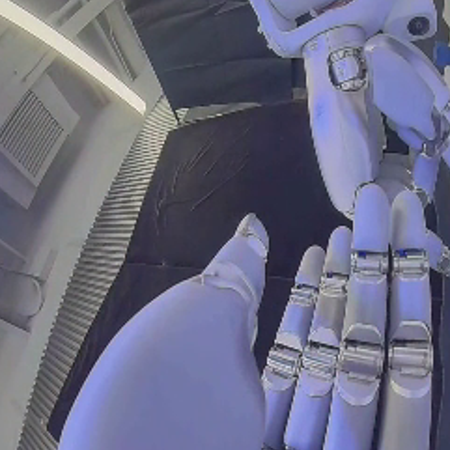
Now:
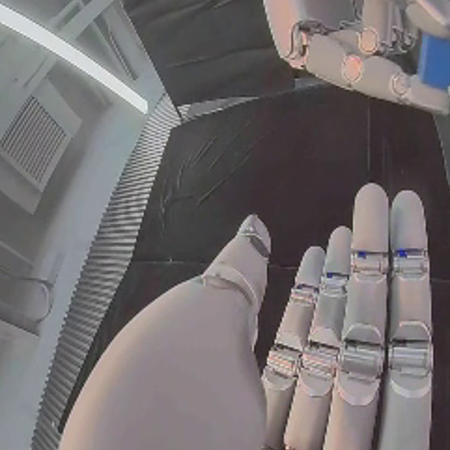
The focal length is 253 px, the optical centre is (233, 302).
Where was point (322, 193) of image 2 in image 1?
[314, 205]
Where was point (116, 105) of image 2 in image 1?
[115, 104]
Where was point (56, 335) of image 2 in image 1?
[47, 332]
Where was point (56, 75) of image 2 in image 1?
[56, 70]
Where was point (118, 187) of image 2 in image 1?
[113, 187]
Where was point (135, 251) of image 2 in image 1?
[128, 252]
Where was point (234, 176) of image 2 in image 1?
[228, 183]
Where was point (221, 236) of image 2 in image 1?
[215, 241]
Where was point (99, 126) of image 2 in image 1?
[97, 124]
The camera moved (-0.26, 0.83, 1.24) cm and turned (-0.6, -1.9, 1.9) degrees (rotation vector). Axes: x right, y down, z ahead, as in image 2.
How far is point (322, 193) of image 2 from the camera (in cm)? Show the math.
In image 1: (314, 205)
Lens distortion: too large to triangulate
Depth ≈ 77.4 cm
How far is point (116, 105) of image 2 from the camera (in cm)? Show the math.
In image 1: (115, 104)
Lens distortion: too large to triangulate
Depth ≈ 200.8 cm
